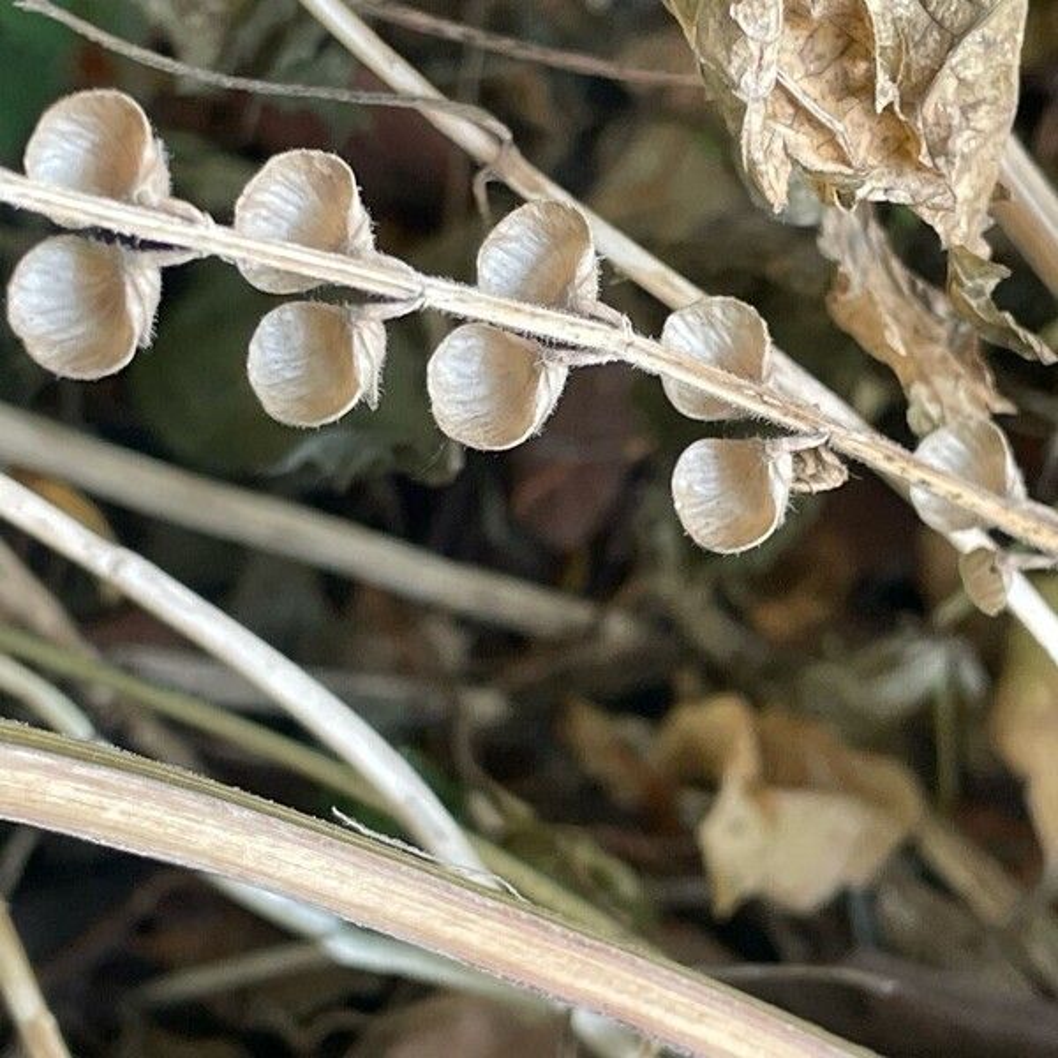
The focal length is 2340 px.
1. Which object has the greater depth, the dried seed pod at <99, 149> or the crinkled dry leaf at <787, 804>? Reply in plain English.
The crinkled dry leaf.
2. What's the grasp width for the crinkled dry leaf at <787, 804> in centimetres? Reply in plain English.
About 1.7cm across.
